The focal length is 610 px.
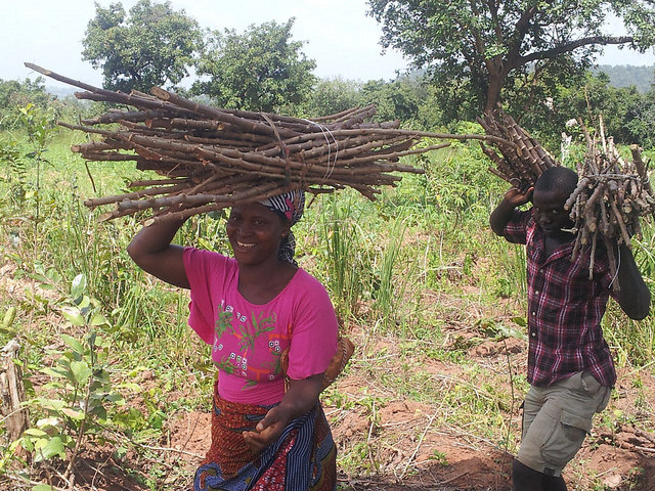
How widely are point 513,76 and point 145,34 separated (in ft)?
79.6

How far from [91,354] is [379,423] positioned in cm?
175

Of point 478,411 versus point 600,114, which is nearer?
point 600,114

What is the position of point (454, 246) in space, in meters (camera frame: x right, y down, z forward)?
(1.32, 0.01, 6.33)

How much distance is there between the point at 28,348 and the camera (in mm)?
3801

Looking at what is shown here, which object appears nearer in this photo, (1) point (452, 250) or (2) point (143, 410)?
(2) point (143, 410)

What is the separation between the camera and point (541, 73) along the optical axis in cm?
2062

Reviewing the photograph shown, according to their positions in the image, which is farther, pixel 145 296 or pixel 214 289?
pixel 145 296

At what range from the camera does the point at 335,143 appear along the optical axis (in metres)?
1.75

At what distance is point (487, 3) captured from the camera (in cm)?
1920

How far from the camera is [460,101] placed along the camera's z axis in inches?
850

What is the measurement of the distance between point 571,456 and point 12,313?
223 centimetres

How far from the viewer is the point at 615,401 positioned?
366 centimetres

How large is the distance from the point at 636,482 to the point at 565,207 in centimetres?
179

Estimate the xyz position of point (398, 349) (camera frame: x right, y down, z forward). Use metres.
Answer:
(0.50, 0.73, 4.32)

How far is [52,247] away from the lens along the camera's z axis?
183 inches

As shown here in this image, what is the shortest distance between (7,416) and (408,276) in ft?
9.82

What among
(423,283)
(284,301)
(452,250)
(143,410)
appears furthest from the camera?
(452,250)

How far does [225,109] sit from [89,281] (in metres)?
2.90

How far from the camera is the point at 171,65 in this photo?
36.5m

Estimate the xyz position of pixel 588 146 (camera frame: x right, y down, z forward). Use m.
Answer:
(0.99, -0.37, 2.31)

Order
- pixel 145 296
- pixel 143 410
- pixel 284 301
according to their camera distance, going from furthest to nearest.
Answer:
pixel 145 296 > pixel 143 410 > pixel 284 301

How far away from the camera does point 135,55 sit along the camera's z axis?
35.9 metres
